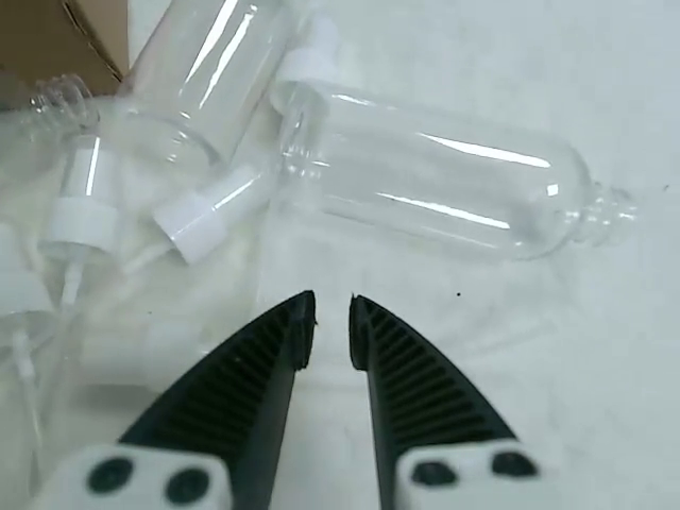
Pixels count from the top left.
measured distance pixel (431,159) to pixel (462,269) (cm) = 4.8
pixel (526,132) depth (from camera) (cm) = 20.3
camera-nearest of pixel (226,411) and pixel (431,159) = pixel (226,411)
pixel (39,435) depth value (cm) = 15.9
